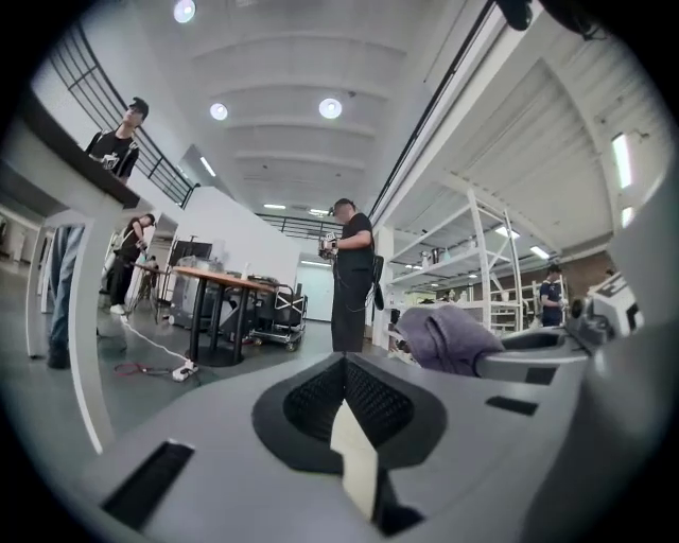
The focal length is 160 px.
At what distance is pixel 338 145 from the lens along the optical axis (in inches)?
175.55

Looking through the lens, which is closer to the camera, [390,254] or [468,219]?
[468,219]

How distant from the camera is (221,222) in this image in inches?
139.26

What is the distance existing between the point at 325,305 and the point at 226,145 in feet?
23.33

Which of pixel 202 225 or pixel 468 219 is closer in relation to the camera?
pixel 468 219

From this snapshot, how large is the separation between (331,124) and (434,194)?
3.89 m

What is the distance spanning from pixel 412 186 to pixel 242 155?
6392 millimetres

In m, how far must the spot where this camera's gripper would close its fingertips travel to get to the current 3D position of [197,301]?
1.58

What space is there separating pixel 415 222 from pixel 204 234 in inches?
203.80

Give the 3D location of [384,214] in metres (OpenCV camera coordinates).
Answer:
(0.864, -1.190, 3.050)

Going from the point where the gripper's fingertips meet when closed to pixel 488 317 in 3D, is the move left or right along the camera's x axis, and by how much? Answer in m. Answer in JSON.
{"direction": "right", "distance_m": 1.026}

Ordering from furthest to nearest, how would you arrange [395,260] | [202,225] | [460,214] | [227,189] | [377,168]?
[227,189], [377,168], [202,225], [395,260], [460,214]

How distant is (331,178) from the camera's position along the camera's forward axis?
5883 millimetres

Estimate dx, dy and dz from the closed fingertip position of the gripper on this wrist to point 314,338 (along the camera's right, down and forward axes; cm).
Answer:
(-50.3, 114.5, 270.3)

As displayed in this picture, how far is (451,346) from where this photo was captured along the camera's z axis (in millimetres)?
117

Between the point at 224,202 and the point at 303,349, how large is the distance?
14.612ft

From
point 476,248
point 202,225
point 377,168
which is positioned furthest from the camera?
point 377,168

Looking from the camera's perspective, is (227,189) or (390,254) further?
(227,189)

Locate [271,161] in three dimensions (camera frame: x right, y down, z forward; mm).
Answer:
(-2703, -4322, 5136)

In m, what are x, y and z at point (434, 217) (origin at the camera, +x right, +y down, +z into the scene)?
(1.929, -1.166, 2.963)

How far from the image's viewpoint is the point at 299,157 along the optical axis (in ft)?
16.34

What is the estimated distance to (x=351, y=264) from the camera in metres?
1.28

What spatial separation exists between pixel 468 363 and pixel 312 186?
7495mm

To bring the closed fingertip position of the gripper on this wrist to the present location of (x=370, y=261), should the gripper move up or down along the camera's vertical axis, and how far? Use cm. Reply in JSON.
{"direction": "up", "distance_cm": 15.7}

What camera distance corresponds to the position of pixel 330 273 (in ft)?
20.19

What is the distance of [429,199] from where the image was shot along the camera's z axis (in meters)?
2.48

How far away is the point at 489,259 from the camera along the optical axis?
3.520 ft
